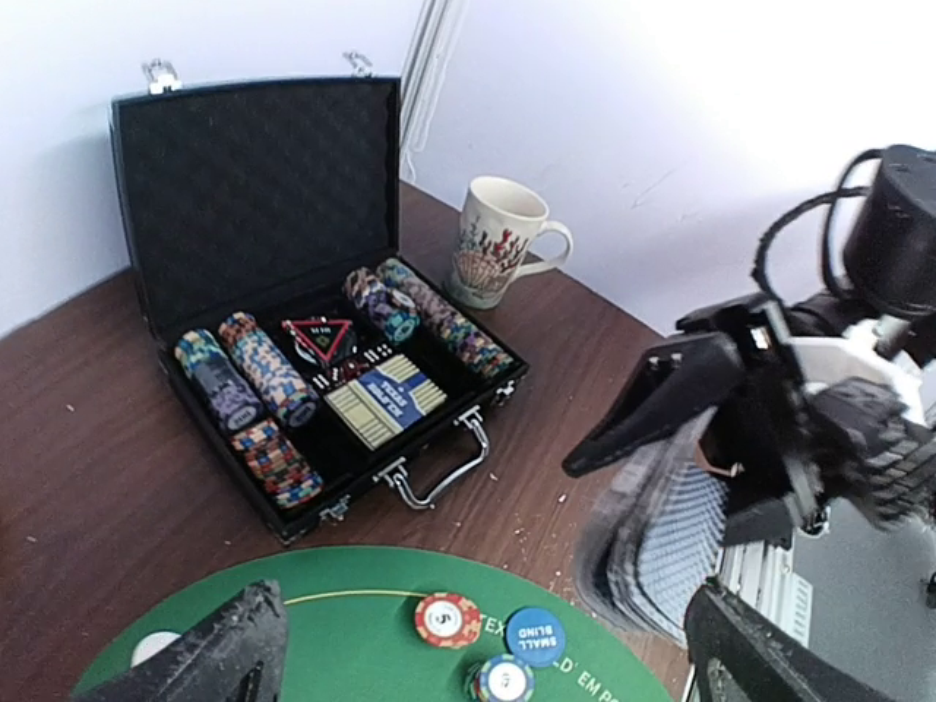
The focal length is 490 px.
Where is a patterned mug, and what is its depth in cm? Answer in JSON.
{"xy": [505, 215], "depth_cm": 49.2}
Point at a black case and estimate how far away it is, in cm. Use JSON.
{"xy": [258, 186], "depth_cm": 39.3}
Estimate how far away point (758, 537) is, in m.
0.169
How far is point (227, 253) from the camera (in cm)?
39.4
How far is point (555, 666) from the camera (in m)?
0.322
